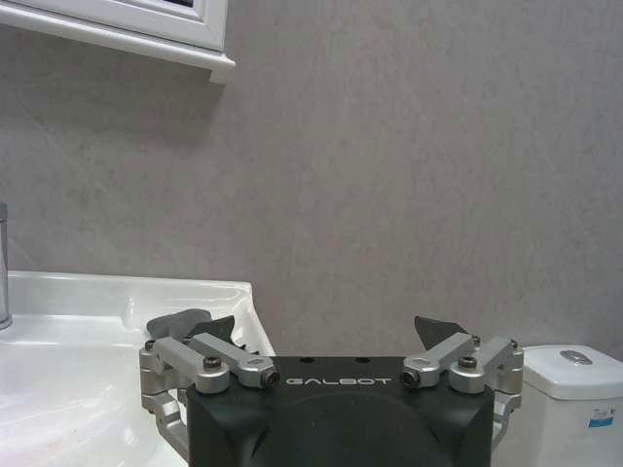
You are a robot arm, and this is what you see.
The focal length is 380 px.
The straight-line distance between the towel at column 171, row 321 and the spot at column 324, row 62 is 54.6 cm.
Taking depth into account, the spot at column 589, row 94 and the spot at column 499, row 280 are 51.2 cm apart.
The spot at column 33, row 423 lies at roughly 52.3 cm from the camera.
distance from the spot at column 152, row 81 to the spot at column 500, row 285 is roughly 90.3 cm
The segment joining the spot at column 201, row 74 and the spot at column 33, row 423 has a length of 59.7 cm.
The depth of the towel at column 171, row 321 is 60.0 cm.
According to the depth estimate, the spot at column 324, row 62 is 72.8 cm from the camera.
